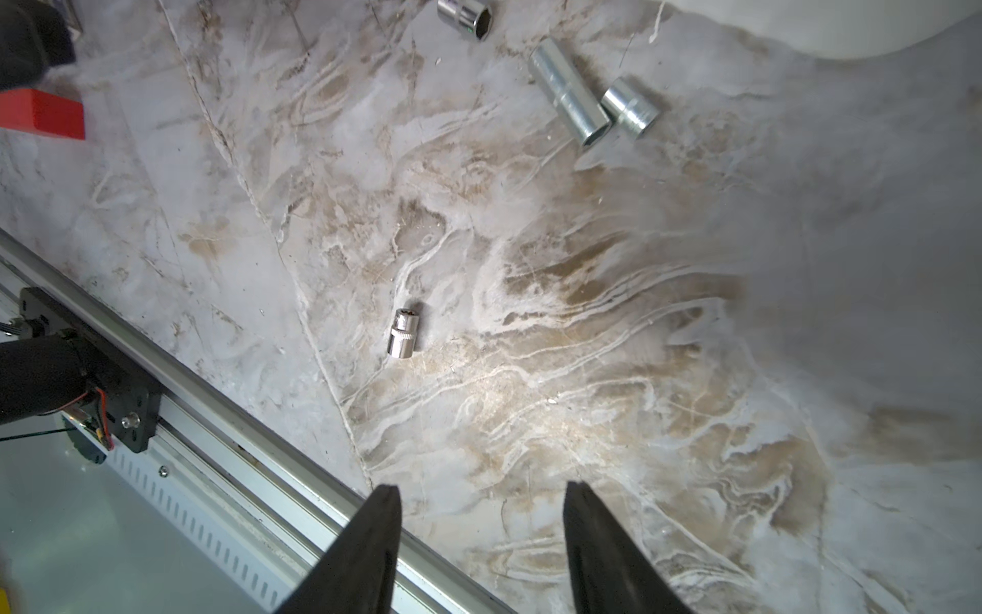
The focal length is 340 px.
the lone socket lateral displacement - 4.9 centimeters left
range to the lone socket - 20.5 centimeters
